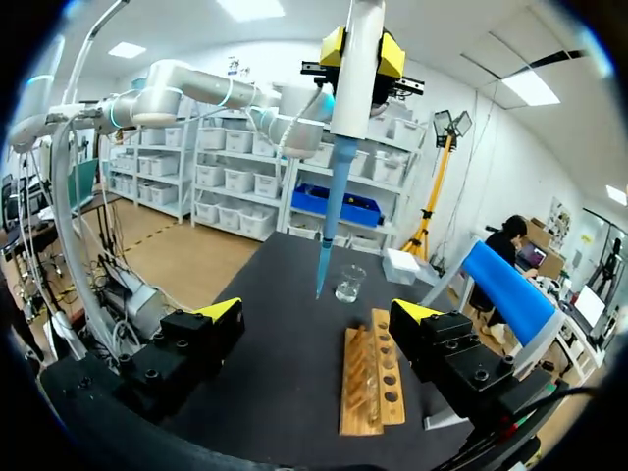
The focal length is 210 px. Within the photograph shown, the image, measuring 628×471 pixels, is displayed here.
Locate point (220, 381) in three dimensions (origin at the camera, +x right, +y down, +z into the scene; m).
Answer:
(-0.160, 0.248, 0.241)

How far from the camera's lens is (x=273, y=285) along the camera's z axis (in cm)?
52.2

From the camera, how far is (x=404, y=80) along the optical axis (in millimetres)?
165

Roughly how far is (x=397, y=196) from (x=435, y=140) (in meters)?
0.845

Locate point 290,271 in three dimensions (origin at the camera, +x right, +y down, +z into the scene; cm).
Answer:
(-8.1, 12.5, 60.4)

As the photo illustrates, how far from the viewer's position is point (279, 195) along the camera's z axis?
2148 mm

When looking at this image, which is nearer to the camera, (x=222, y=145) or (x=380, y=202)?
(x=222, y=145)

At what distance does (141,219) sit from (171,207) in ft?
1.604

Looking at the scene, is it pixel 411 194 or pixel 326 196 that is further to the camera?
pixel 326 196

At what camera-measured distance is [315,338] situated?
38.8cm

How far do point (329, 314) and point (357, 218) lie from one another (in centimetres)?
151.1

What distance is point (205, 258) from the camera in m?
1.767

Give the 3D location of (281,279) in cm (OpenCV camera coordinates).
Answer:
(-10.3, 13.9, 55.6)

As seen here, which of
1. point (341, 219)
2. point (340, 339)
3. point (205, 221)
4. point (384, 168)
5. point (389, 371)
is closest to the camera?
point (389, 371)

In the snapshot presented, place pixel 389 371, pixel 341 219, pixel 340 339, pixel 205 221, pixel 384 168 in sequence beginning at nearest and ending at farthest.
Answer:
pixel 389 371, pixel 340 339, pixel 384 168, pixel 341 219, pixel 205 221

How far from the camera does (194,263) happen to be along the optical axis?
64.78 inches

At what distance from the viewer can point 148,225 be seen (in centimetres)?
197.4

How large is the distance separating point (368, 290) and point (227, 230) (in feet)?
6.614

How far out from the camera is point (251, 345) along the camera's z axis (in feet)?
1.086

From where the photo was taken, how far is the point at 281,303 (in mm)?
465

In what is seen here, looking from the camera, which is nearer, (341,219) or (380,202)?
(341,219)

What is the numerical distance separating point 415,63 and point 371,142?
133.0 cm

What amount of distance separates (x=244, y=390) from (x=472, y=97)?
129.34 inches
